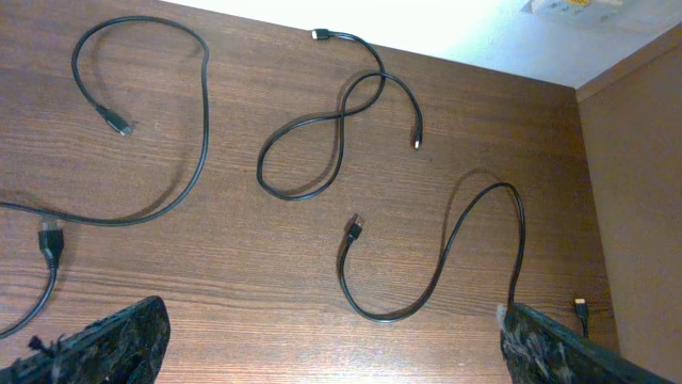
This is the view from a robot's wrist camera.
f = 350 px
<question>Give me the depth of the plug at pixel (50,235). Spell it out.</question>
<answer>Three hundred seventy-nine millimetres.</answer>
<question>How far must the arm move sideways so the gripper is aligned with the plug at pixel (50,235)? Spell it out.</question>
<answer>Left by three hundred twenty millimetres.</answer>
